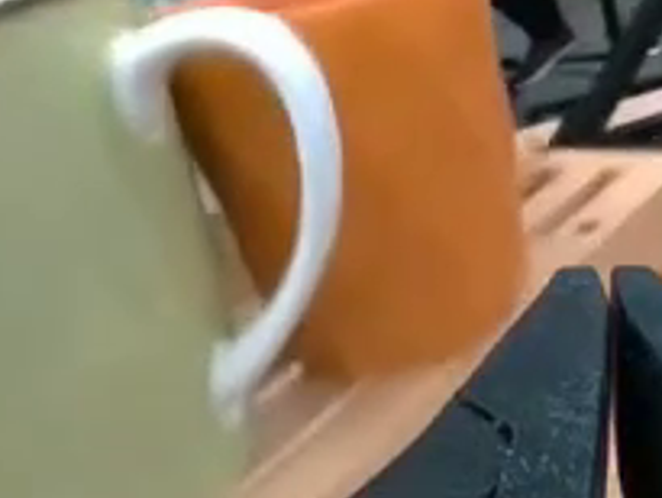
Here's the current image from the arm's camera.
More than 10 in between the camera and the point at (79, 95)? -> no
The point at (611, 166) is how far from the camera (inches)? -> It's roughly 13.9 in from the lens.
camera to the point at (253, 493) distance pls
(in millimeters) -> Close to 234 mm.
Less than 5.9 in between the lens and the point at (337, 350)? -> no
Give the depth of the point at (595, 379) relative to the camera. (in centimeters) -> Roughly 7.8 cm.
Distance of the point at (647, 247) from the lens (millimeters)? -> Approximately 324 mm.
